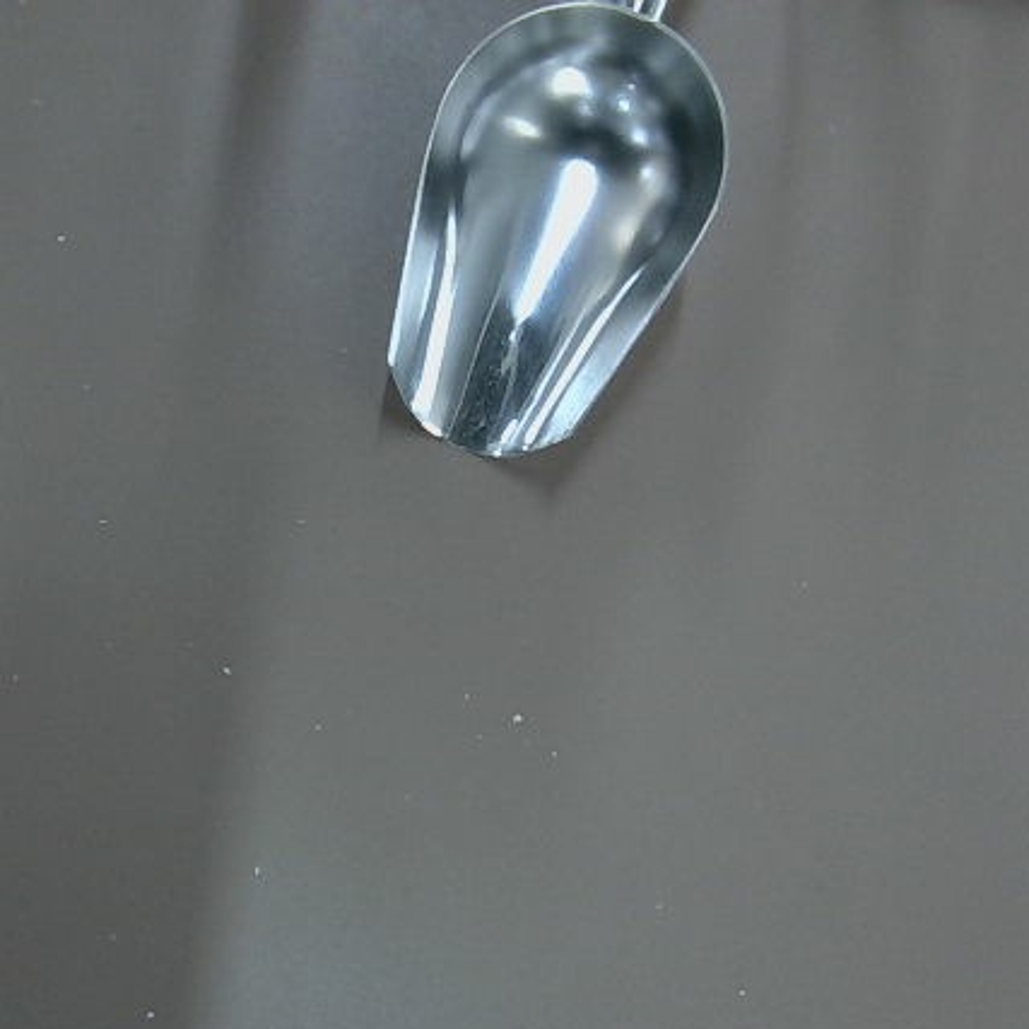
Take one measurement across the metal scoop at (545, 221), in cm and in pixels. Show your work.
Real size ~ 9.4 cm
Opposite edges: (418, 190), (689, 257)
Size in pixels = sqrt((689 - 418)**2 + (257 - 190)**2) = 279 px
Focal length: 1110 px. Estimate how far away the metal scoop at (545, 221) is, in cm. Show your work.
Depth = focal length * real size / size in pixels = 1110 * 9.4 / 279 = 37.4 cm
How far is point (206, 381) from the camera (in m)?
0.40
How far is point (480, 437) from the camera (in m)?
0.39
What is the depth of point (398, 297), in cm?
40.1
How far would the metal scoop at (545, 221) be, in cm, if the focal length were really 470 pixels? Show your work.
Depth = focal length * real size / size in pixels = 470 * 9.4 / 279 = 15.8 cm
